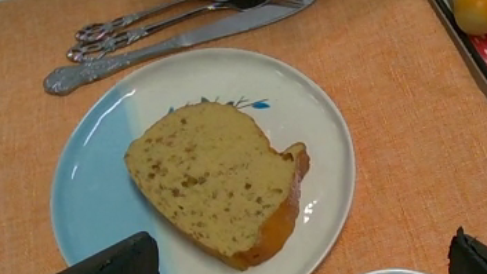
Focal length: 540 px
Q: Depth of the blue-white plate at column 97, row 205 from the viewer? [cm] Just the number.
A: 37.1
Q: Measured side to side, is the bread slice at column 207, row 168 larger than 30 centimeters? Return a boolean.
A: false
